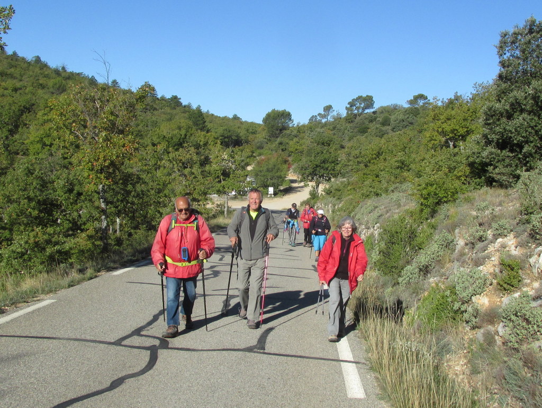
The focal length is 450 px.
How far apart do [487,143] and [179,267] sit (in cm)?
1057

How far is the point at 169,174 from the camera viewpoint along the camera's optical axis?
2539cm

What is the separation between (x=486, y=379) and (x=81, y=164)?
11292 millimetres

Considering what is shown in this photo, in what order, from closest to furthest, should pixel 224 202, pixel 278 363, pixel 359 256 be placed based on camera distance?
pixel 278 363 < pixel 359 256 < pixel 224 202

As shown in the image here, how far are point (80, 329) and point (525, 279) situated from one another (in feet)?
19.4

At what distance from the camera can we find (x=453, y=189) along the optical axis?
41.5 ft

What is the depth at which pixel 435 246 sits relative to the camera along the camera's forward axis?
30.5 ft

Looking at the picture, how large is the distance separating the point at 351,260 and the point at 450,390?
2.16 metres

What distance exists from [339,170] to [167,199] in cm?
4129

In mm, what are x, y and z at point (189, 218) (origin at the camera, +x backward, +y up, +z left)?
(-6000, -188, 1098)

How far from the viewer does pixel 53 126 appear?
13195 mm

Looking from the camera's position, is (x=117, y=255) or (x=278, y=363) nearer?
(x=278, y=363)

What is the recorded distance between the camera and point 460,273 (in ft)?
22.3

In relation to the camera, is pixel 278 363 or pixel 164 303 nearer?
pixel 278 363

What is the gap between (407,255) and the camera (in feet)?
35.2

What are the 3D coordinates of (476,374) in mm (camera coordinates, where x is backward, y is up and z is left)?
(-4855, -1850, -2235)

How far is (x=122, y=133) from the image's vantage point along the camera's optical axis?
1343 cm

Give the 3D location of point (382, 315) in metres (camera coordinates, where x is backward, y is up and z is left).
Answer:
(-7.31, -1.82, -1.83)

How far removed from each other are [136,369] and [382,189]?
843 inches

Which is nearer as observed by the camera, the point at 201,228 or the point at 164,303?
the point at 201,228

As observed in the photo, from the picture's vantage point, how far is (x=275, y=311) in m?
7.66

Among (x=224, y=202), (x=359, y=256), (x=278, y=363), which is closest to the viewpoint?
(x=278, y=363)

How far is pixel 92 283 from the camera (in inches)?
359
